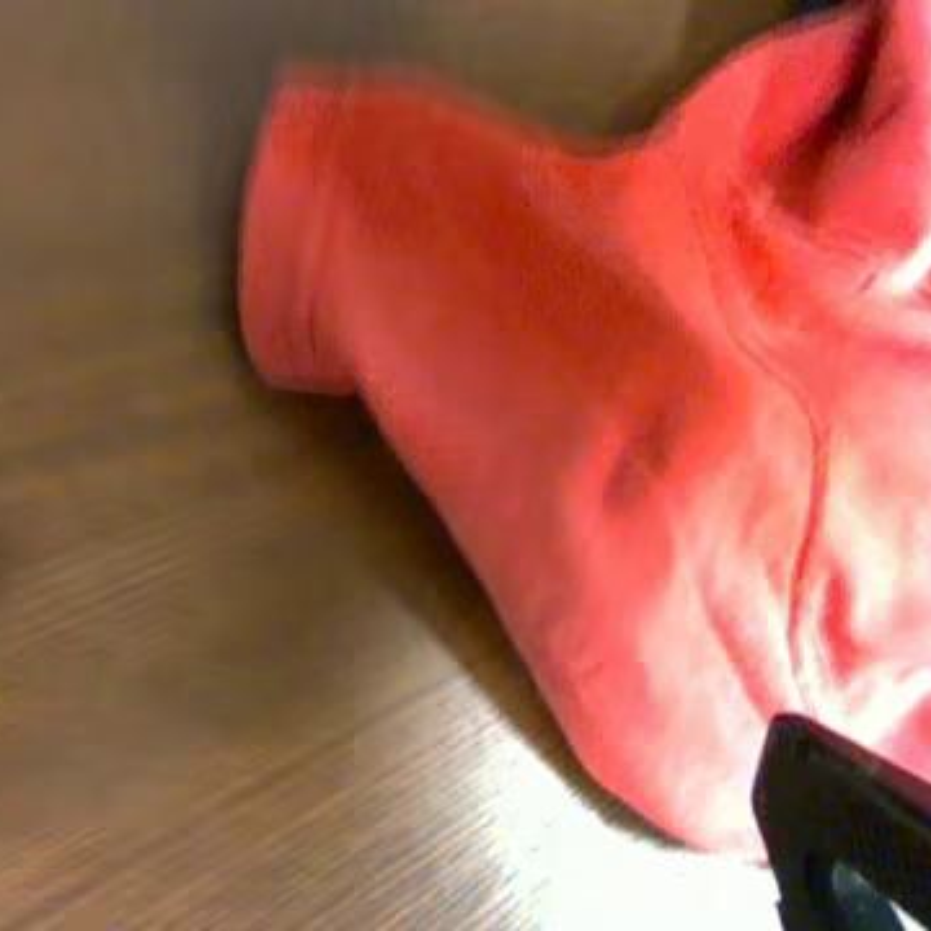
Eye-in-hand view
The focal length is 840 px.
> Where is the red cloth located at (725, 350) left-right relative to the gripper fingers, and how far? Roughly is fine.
Right by 9 centimetres
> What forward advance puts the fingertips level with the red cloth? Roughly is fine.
~13 centimetres
